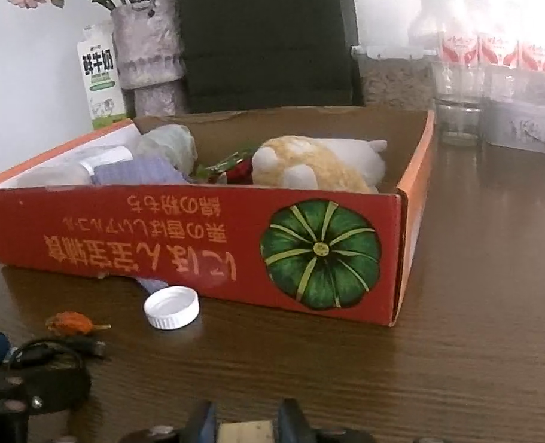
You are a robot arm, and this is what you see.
Prompt: From where this photo was taken, how far away is the box near (209, 240)?
(A) 24 centimeters
(B) 13 centimeters
Response: (A) 24 centimeters

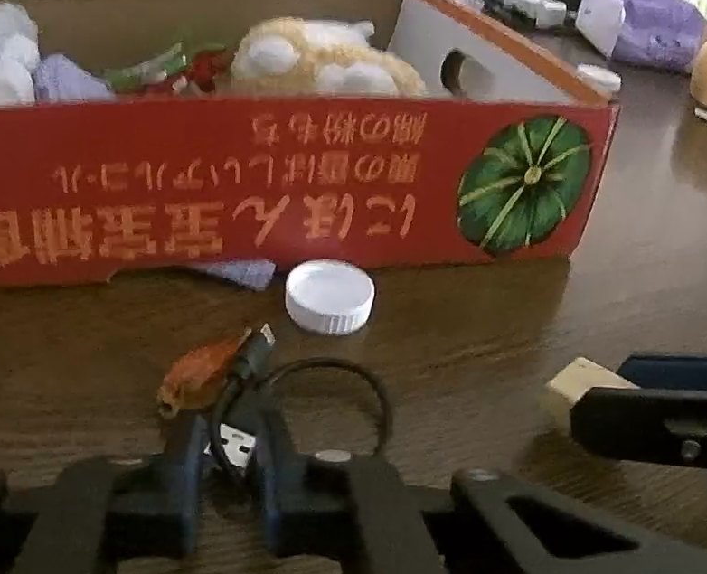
Prompt: From where this photo was taken, how far away is the white cap near (329, 296)?
(A) 23 centimeters
(B) 35 centimeters
(C) 53 centimeters
(D) 15 centimeters
Response: (A) 23 centimeters

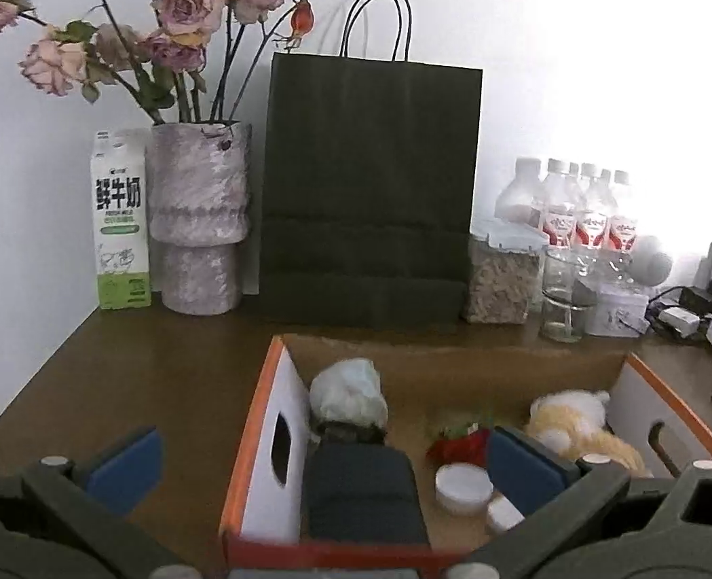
Prompt: From where this photo was taken, how far away is the spot at (444, 402)?
(A) 44 centimeters
(B) 62 centimeters
Response: (A) 44 centimeters

